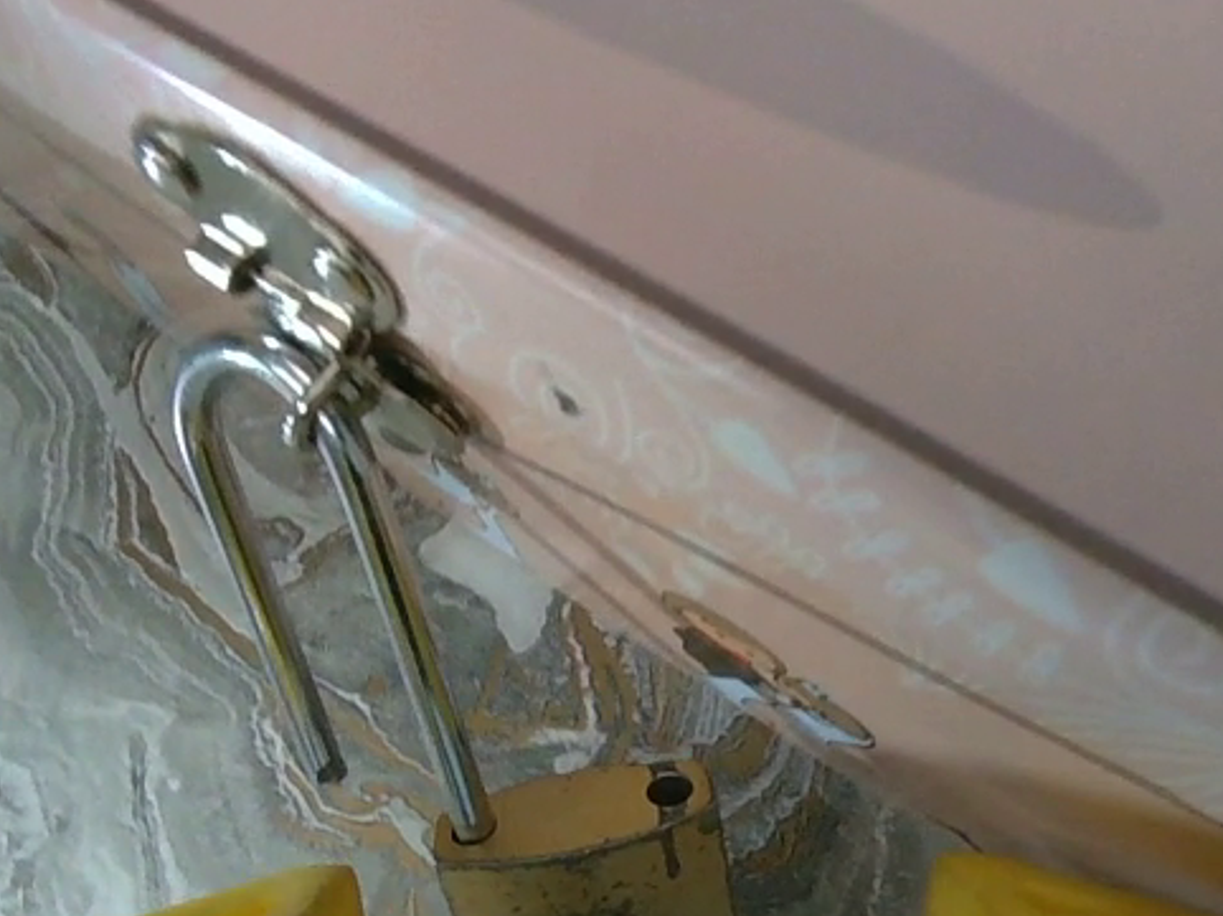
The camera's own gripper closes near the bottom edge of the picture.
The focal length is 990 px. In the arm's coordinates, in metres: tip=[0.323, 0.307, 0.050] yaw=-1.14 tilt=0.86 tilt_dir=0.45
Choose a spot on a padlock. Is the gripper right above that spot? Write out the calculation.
Padlock: at (592, 902)
Where the gripper would land: (649, 914)
Offset right in the picture ≈ -0.006 m
Offset up in the picture ≈ 0.002 m
Picture right, in the arm's axes = (cos(yaw), sin(yaw)) = (cos(-1.14), sin(-1.14)) = (0.418, -0.909)
Picture up, in the arm's axes = (-sin(yaw), cos(yaw)) = (0.909, 0.418)
Move = offset right × picture right + offset up × picture up = -0.006 × (0.418, -0.909) + 0.002 × (0.909, 0.418) = (-0.001, 0.006) m
Goal = tip + move = (0.323, 0.307) + (-0.001, 0.006) = (0.322, 0.313) m
Distance to move = √((-0.001)² + 0.006²) = 0.006 m
Lined up (within 0.02 m)? 0.006 < 0.02, so yes
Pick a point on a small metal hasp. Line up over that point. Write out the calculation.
Small metal hasp: at (265, 244)
Where the gripper would land: (649, 914)
Offset right in the picture ≈ -0.029 m
Offset up in the picture ≈ 0.047 m
Picture right, in the arm's axes = (cos(yaw), sin(yaw)) = (cos(-1.14), sin(-1.14)) = (0.418, -0.909)
Picture up, in the arm's axes = (-sin(yaw), cos(yaw)) = (0.909, 0.418)
Move = offset right × picture right + offset up × picture up = -0.029 × (0.418, -0.909) + 0.047 × (0.909, 0.418) = (0.031, 0.046) m
Goal = tip + move = (0.323, 0.307) + (0.031, 0.046) = (0.354, 0.353) m
Distance to move = √(0.031² + 0.046²) = 0.055 m
Already lined up (within 0.02 m)? 0.055 ≥ 0.02, so no
